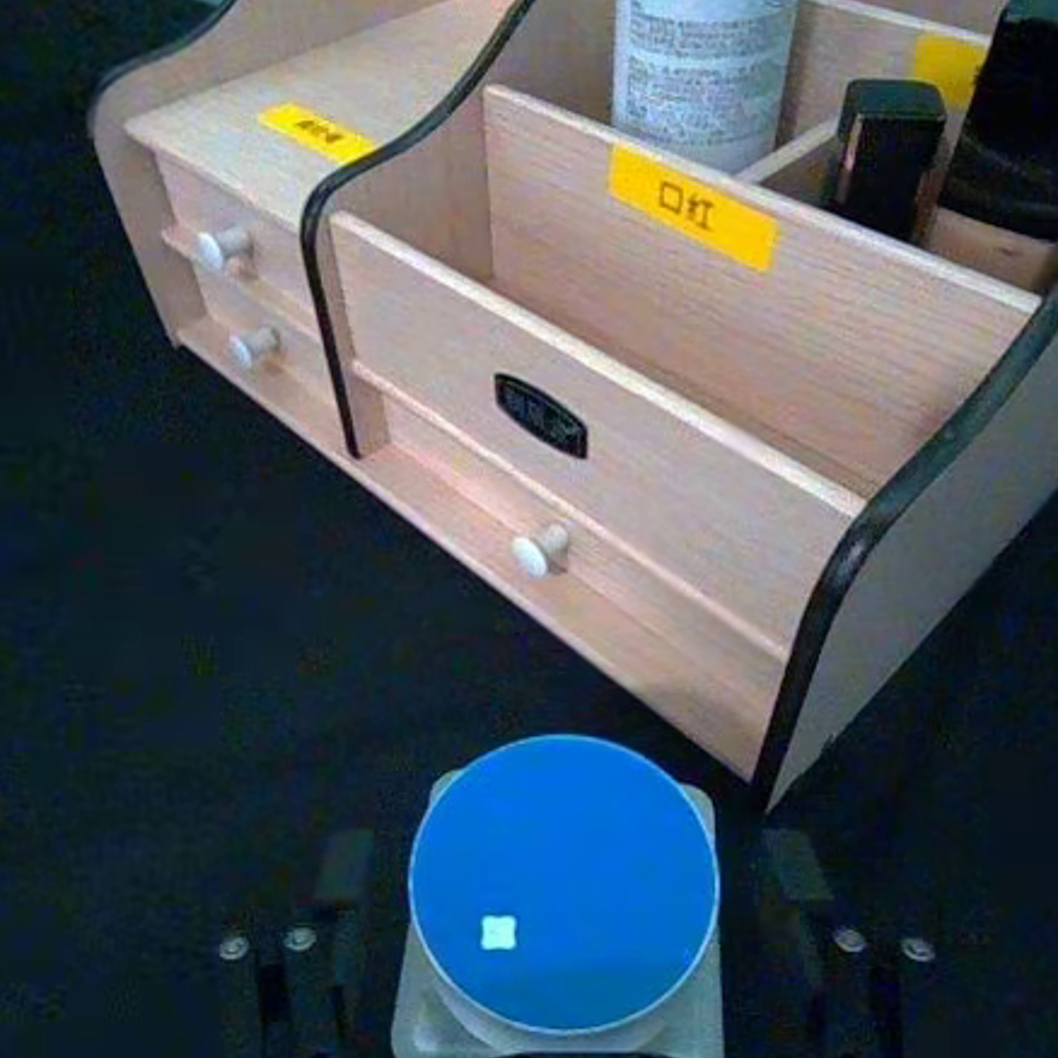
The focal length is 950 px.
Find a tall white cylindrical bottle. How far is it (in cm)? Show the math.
Pixel: (704, 44)
Edges: (617, 70), (784, 75)
Size in the image = √((784 − 617)² + (75 − 70)²) = 167 px
Actual size ≈ 4.1 cm
Depth = focal length × actual size ÷ size in the image = 950 × 4.1 ÷ 167 = 23.3 cm
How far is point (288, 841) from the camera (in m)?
0.231
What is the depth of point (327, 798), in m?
0.239
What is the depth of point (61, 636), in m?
0.275
